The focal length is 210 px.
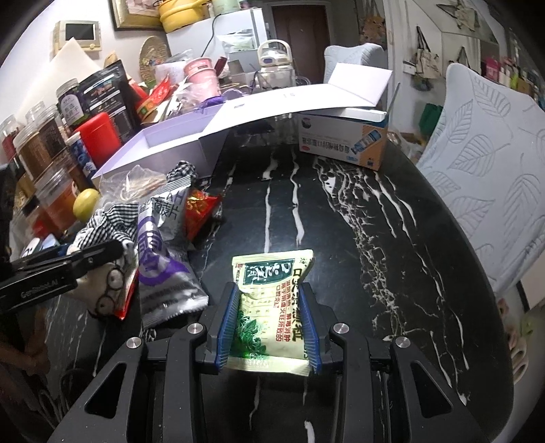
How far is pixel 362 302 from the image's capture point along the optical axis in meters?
0.13

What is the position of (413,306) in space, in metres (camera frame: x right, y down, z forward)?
(0.106, 0.054, 0.119)

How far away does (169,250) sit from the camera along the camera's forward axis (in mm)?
153

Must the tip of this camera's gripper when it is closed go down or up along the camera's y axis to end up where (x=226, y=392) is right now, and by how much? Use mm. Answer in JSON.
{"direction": "down", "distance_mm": 65}

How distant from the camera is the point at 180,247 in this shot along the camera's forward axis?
17.3 centimetres

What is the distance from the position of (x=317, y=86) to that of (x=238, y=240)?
33.9 cm

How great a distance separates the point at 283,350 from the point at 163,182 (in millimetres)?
190

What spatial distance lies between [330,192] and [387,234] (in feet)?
0.26

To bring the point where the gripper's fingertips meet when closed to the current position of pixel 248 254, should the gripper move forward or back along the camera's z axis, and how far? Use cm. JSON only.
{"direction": "forward", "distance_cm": 4.7}

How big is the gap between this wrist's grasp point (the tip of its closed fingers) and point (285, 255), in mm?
24

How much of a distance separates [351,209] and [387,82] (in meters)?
0.17

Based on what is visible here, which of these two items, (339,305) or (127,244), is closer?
(339,305)

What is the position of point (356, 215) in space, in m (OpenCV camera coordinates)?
(0.085, -0.016, 0.188)

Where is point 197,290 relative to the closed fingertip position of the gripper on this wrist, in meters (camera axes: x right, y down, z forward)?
(-0.051, 0.005, 0.009)

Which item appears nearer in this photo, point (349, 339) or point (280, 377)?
point (349, 339)

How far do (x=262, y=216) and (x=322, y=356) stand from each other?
6.12 inches

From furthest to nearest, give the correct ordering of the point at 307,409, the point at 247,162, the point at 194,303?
the point at 247,162
the point at 194,303
the point at 307,409

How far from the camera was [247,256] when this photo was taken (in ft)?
0.47

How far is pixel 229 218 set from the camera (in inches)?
8.31

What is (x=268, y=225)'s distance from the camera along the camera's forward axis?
197 millimetres

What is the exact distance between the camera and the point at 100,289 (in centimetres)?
13.2

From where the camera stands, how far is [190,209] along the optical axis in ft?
0.60

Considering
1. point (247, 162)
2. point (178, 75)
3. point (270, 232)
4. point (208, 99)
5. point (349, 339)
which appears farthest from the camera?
point (178, 75)

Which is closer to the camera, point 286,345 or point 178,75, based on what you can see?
point 286,345

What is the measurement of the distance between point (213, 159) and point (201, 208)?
0.416 ft

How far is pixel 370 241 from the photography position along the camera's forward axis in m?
0.17

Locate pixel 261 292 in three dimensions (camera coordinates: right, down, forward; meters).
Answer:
(-0.004, 0.036, 0.120)
